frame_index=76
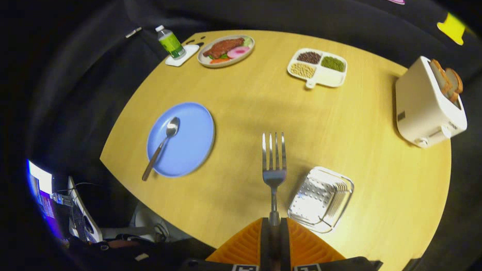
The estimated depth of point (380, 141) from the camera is twenty-seven centimetres.
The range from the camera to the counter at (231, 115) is forty-one centimetres.
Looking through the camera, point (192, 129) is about forty-two centimetres away.
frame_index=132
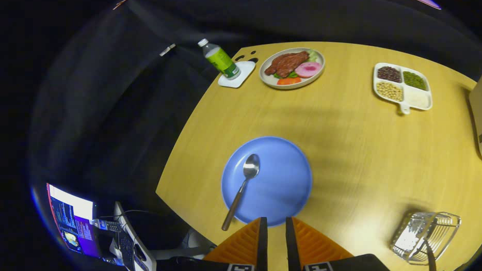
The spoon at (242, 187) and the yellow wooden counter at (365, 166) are twenty-five centimetres apart.
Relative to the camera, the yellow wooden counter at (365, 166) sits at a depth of twenty-four centimetres.
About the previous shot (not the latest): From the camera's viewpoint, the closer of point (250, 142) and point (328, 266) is point (328, 266).
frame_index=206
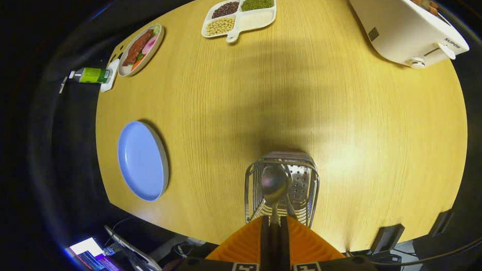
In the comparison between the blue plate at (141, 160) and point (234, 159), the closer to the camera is point (234, 159).
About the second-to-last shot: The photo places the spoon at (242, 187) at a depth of thirty-four centimetres.
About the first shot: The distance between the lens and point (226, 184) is thirty-four centimetres.
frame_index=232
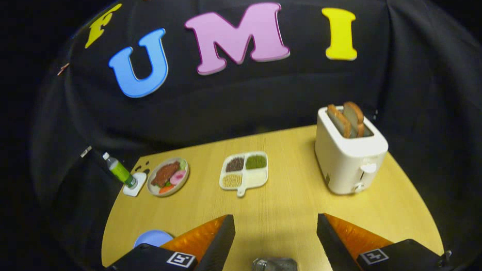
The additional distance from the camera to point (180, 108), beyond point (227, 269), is forty-two centimetres.
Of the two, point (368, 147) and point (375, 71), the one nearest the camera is point (368, 147).
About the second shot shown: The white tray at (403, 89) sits twenty-four centimetres from the camera.
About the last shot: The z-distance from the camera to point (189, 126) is seventy-three centimetres.
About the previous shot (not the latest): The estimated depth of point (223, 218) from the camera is twenty-nine centimetres.
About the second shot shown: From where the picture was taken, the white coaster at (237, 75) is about fifty-nine centimetres away.
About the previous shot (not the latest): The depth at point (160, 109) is thirty-five centimetres.
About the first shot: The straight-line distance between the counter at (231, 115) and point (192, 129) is eleven centimetres.
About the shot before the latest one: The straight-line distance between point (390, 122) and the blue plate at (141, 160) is fifty-two centimetres.
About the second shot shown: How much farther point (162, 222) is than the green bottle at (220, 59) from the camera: forty centimetres.
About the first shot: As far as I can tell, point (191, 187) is thirty-six centimetres from the camera.
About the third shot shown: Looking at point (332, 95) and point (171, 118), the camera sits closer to point (332, 95).
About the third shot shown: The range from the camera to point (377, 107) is eighteen centimetres.
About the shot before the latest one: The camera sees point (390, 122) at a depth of eighteen centimetres.
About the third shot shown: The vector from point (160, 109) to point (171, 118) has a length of five centimetres.
